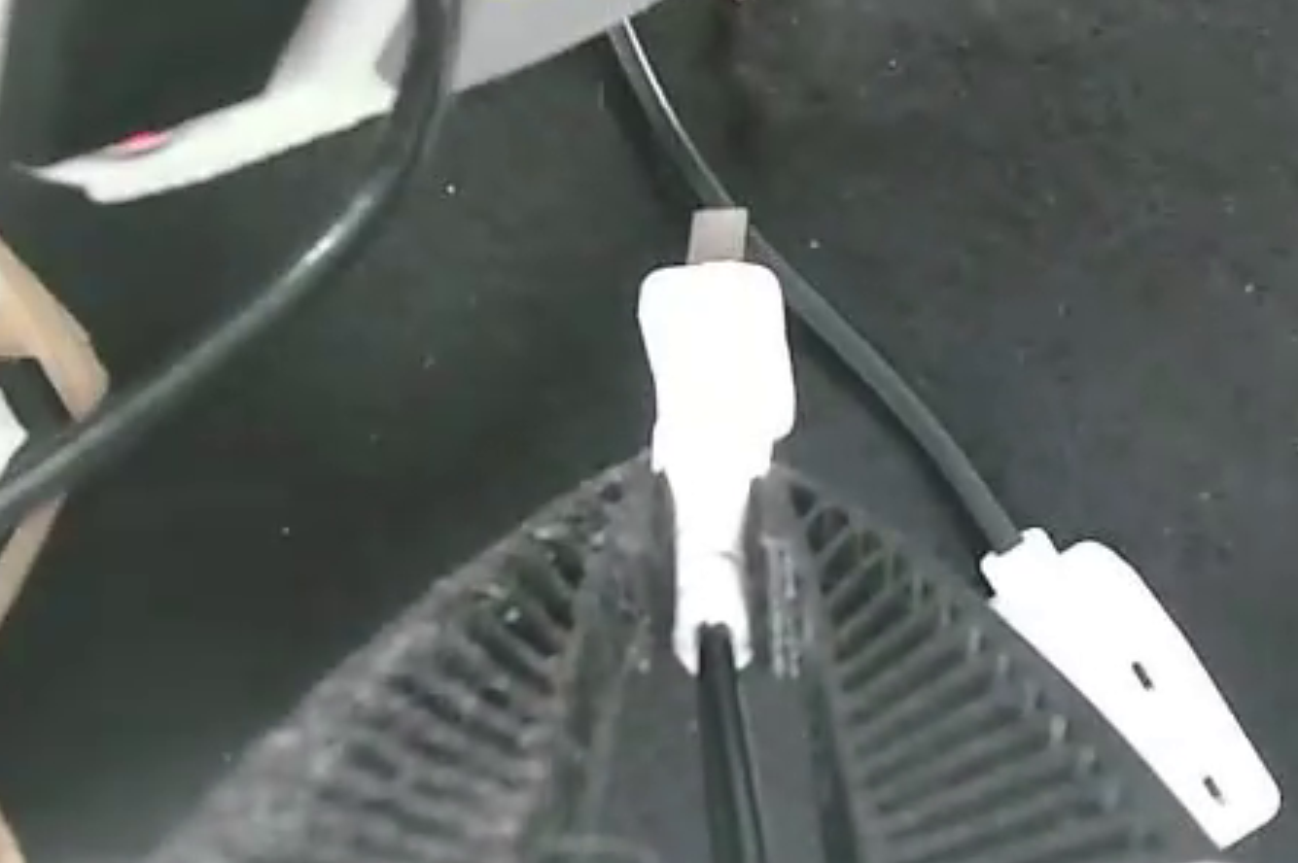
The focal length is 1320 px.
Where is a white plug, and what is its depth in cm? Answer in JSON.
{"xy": [1077, 602], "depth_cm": 21.1}
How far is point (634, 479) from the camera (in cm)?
12.7
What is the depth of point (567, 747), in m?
0.10
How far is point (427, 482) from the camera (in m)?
0.21
